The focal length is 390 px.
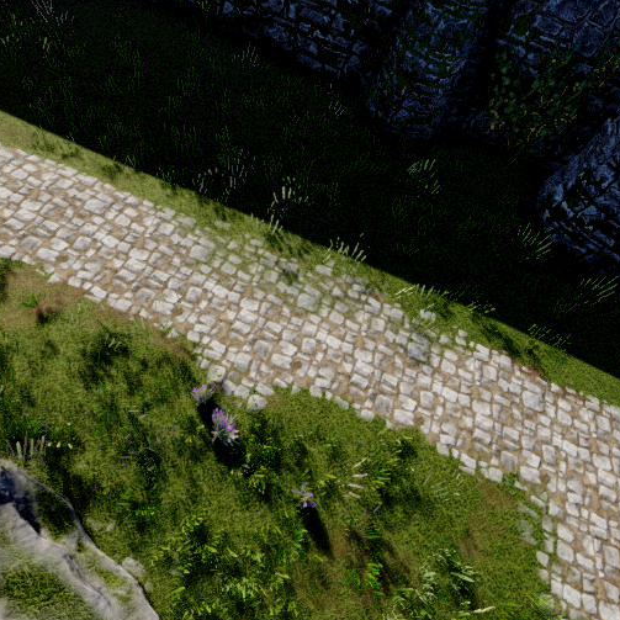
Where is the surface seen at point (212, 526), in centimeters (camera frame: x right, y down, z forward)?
(-162, 358, 637)

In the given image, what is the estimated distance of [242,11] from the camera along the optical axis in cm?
1429

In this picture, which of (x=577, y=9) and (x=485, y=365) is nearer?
(x=485, y=365)

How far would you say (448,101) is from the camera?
13.3m

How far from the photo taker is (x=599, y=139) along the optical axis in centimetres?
1222

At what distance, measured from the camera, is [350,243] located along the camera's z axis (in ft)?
34.2

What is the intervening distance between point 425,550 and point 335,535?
5.38 feet

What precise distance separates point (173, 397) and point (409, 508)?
4827mm

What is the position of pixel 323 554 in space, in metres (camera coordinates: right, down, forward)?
(0.21, 4.09, 6.57)

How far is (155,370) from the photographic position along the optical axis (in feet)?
24.5

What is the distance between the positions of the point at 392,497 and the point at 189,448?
3.82 m

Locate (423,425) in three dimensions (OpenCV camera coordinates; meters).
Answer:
(2.30, 2.40, 8.21)

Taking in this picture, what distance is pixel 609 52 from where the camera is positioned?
12.0 meters

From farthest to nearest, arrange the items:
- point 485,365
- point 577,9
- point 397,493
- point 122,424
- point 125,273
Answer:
point 577,9 > point 485,365 > point 125,273 > point 397,493 > point 122,424

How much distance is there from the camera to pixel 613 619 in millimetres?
7166

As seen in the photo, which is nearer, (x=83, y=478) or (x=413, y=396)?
(x=83, y=478)

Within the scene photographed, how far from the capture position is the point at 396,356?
29.6ft

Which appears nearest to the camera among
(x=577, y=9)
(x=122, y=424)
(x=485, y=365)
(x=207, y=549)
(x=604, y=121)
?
(x=207, y=549)

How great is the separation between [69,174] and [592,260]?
14.9 meters

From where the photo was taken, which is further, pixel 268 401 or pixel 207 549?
pixel 268 401

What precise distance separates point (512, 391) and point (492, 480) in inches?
85.4

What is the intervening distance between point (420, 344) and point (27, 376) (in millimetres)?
8032

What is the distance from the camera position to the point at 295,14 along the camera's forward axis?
45.3 feet
